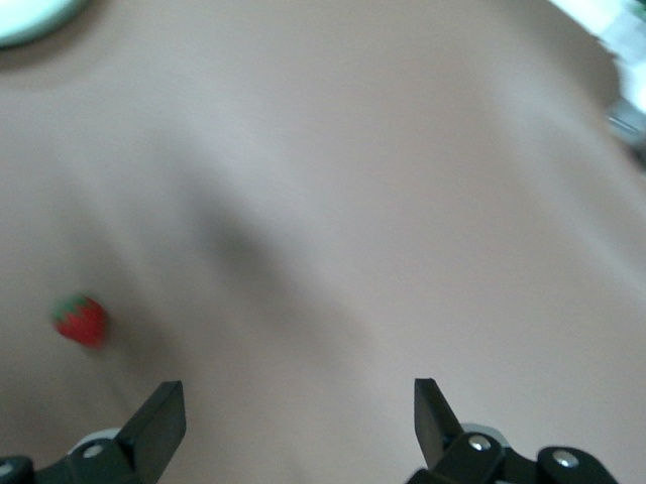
1. Give your best guess for how wide the small red strawberry seen at <79, 317> is. Reply in plain English.
The estimated width of the small red strawberry seen at <79, 317> is 1.5 inches.
